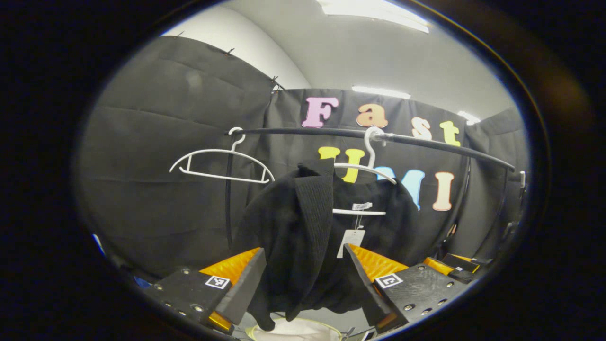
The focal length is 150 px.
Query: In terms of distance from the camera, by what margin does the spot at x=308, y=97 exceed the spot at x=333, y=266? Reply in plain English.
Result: That's about 94.5 cm.
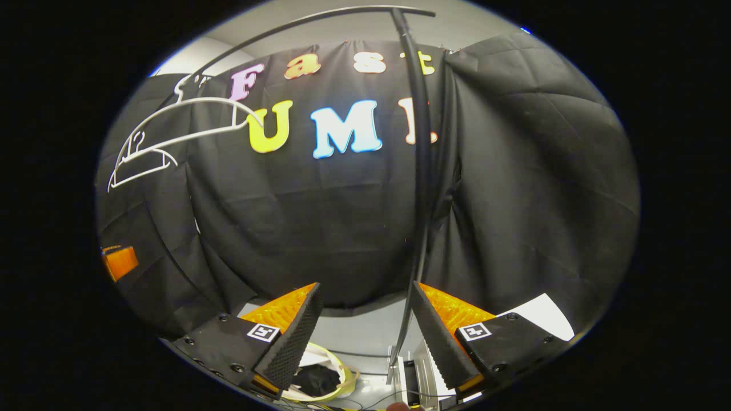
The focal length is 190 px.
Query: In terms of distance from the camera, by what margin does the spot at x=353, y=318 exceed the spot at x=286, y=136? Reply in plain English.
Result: That's about 19.7 cm.
